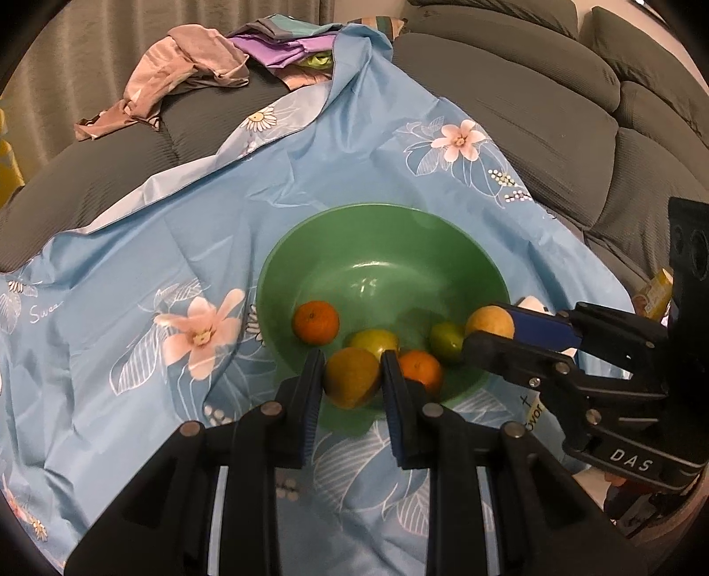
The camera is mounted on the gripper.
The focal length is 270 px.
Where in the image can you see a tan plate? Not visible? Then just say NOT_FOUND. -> NOT_FOUND
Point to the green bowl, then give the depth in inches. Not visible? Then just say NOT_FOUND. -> (309, 262), 10.3 inches
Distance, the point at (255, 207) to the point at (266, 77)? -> 14.0 inches.
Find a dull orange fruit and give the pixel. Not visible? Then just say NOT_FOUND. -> (349, 377)
